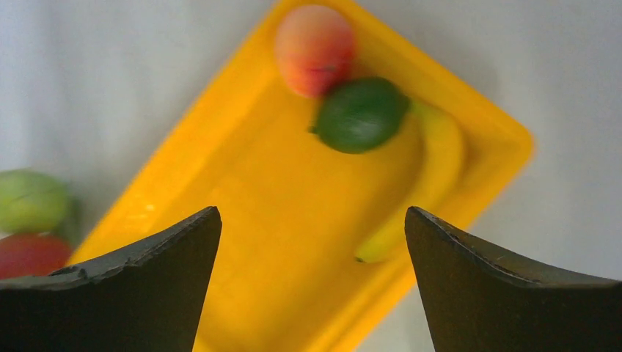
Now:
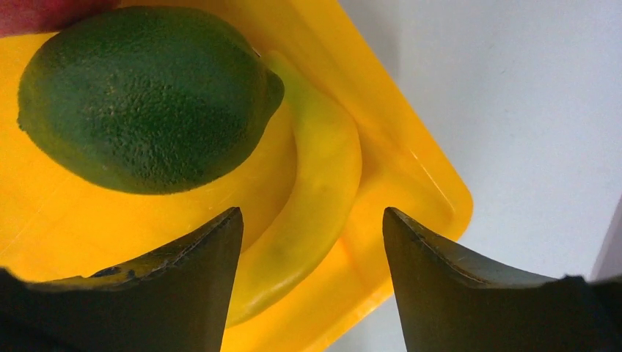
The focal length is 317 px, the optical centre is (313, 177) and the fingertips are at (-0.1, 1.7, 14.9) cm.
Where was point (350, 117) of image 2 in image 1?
[453, 120]
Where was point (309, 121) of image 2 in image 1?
[429, 127]
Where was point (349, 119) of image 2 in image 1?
[452, 121]
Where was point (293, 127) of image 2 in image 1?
[420, 133]
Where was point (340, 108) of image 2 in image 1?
[446, 117]
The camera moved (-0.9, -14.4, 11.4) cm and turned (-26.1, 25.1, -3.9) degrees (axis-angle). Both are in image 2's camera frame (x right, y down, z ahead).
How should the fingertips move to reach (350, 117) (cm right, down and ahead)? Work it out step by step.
In image 1: (453, 120)
Lens distortion: small
Without the rotation = (453, 120) rotated by (26.1, -25.1, 3.9) degrees = (325, -35)
Parallax in y = -35 − 117 = -152 px
Pixels from centre = -35 − 177 = -212 px
Depth = (focal length × move down − pixels from centre × move ahead) / parallax = (317 × (-14.4) − (-212) × 11.4) / (-152) = (-4564.8 − (-2416.8)) / (-152) = -2148 / (-152) = 14.1 cm
Right of the camera = (x − centre x) × depth / focal length = (350 − 313) × 14.1 / 317 = 1.6 cm
Down from the camera = (y − centre y) × depth / focal length = (117 − 177) × 14.1 / 317 = -2.7 cm
From the fingertips = (right, down, depth) − fingertips = (1.6, -2.7, 14.1) − (-0.1, 1.7, 14.9) = (1.7, -4.4, -0.8) cm
If I closed now, would that point be between the fingertips? no
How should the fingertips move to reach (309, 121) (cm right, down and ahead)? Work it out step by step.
In image 1: (429, 127)
Lens distortion: small
Without the rotation = (429, 127) rotated by (26.1, -25.1, 3.9) degrees = (300, -33)
Parallax in y = -33 − 121 = -154 px
Pixels from centre = -33 − 177 = -210 px
Depth = (focal length × move down − pixels from centre × move ahead) / parallax = (317 × (-14.4) − (-210) × 11.4) / (-154) = (-4564.8 − (-2394)) / (-154) = -2170.8 / (-154) = 14.1 cm
Right of the camera = (x − centre x) × depth / focal length = (309 − 313) × 14.1 / 317 = -0.2 cm
Down from the camera = (y − centre y) × depth / focal length = (121 − 177) × 14.1 / 317 = -2.5 cm
From the fingertips = (right, down, depth) − fingertips = (-0.2, -2.5, 14.1) − (-0.1, 1.7, 14.9) = (-0.1, -4.2, -0.8) cm
If I closed now, would that point be between the fingertips? no
